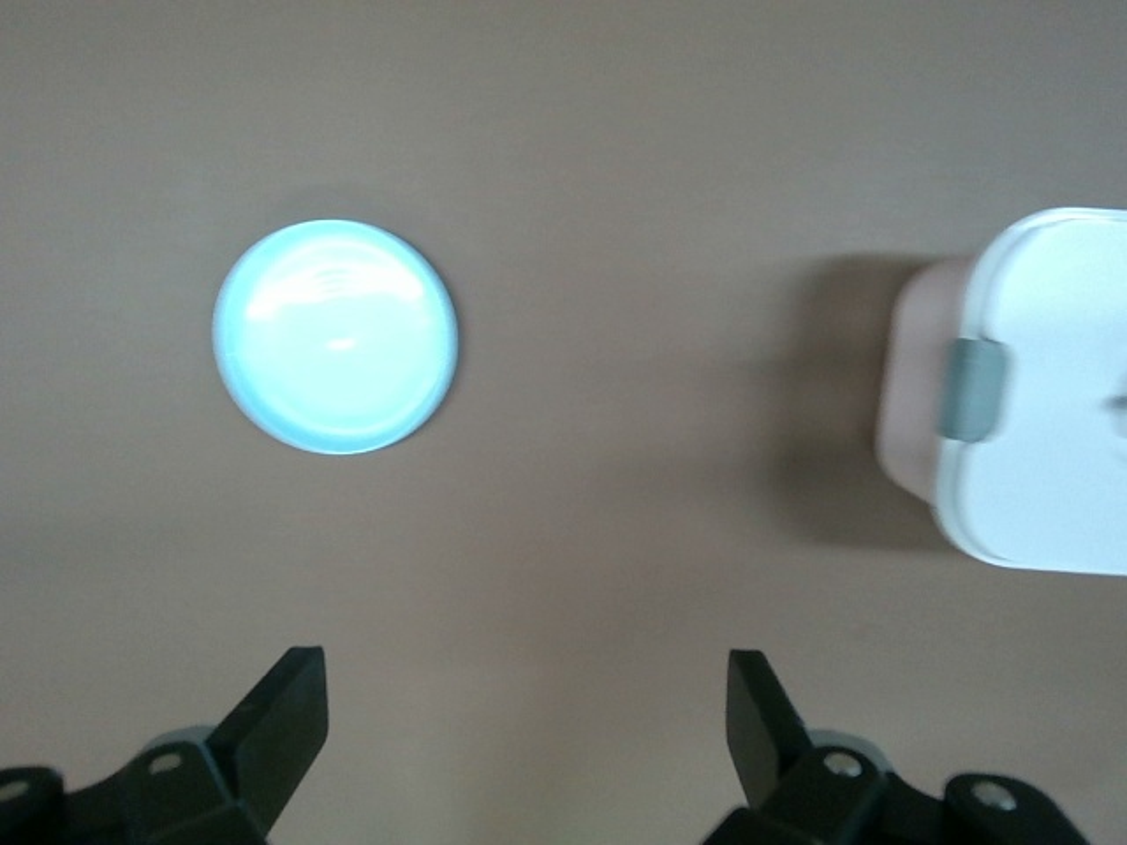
Question: is the blue plate thinner than 13 inches across
True or false?
Answer: true

Question: What's the 3D distance the box at (x=1041, y=440) to the blue plate at (x=337, y=337), in inches? Leave out the unit.
Answer: 20.3

